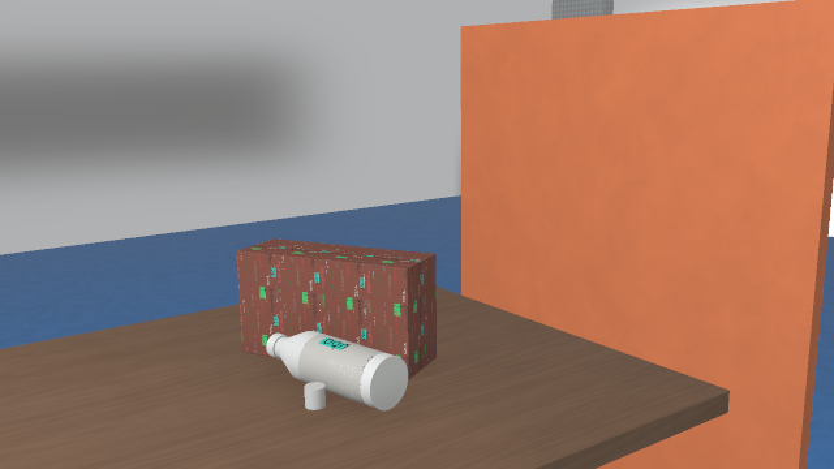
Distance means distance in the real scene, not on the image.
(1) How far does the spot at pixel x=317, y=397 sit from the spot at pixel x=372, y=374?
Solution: Approx. 0.073 meters.
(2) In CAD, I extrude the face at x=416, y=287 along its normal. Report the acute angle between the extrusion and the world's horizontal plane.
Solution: Approx. 0°.
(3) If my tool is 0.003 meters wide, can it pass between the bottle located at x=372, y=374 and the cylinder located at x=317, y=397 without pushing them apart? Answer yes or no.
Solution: Yes.
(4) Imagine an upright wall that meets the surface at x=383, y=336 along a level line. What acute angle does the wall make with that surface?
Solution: Approx. 0°.
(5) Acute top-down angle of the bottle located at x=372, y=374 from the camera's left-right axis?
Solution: Approx. 42°.
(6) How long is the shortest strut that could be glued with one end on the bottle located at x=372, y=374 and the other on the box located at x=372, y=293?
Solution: Approx. 0.014 meters.
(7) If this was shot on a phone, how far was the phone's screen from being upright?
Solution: Approx. 12°.
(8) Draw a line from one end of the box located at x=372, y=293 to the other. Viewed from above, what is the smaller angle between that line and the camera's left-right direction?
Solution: Approx. 25°.
